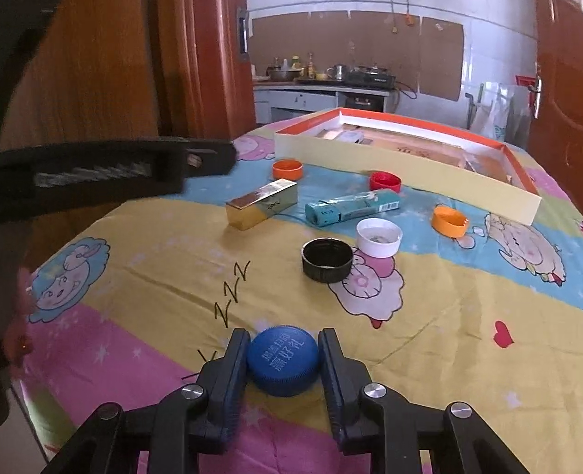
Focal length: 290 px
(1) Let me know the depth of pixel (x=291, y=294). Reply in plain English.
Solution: Pixel (x=291, y=294) lies at roughly 15.0 centimeters from the camera.
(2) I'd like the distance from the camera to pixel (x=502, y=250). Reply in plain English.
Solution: Pixel (x=502, y=250) has a depth from the camera of 17.9 centimeters.
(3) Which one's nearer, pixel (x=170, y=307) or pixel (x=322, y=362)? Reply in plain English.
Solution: Measured from the camera, the closer of pixel (x=170, y=307) and pixel (x=322, y=362) is pixel (x=322, y=362).
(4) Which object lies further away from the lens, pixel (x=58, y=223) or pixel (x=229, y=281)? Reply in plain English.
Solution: Of pixel (x=58, y=223) and pixel (x=229, y=281), the more remote from the camera is pixel (x=58, y=223).
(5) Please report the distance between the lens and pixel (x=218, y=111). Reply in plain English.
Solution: The range from the camera to pixel (x=218, y=111) is 39.4 centimeters.
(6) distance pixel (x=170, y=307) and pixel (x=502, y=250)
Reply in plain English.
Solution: The straight-line distance between pixel (x=170, y=307) and pixel (x=502, y=250) is 23.7 centimeters.
